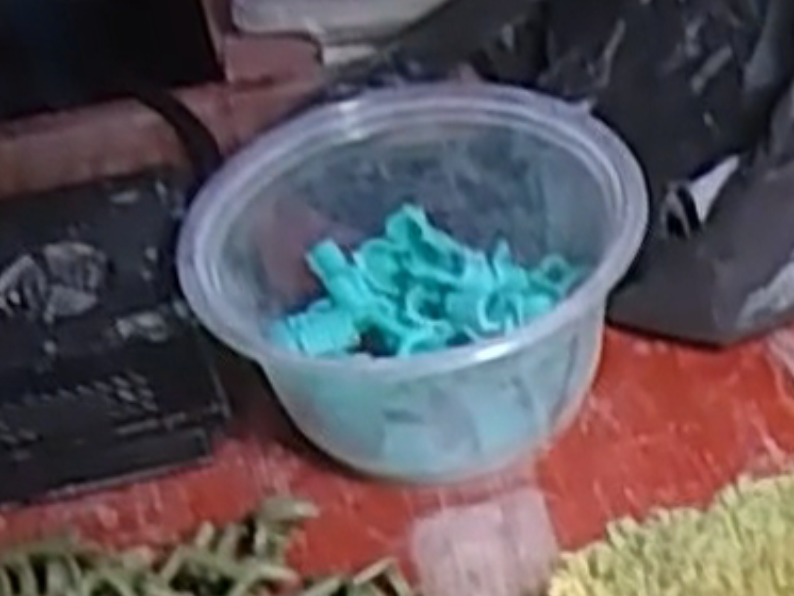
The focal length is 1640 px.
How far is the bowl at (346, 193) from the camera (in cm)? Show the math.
Endpoints: (174, 251), (638, 251)
True size ≈ 12.3 cm
Apparent size = 638 − 174 = 464 px
Depth = focal length × true size ÷ apparent size = 1640 × 12.3 ÷ 464 = 43.5 cm
